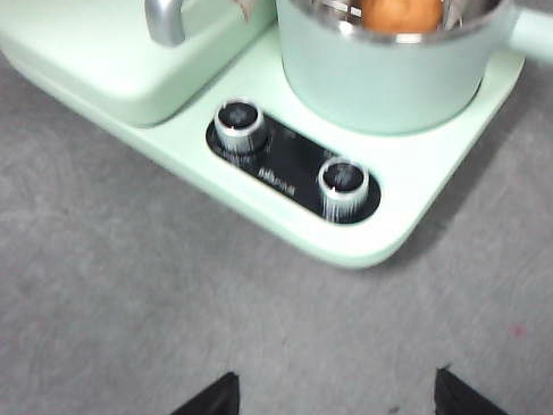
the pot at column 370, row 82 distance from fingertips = 24.6 centimeters
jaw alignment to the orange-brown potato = right by 3.6 centimeters, up by 10.2 centimeters
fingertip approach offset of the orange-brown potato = 25.6 centimeters
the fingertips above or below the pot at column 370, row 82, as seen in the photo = below
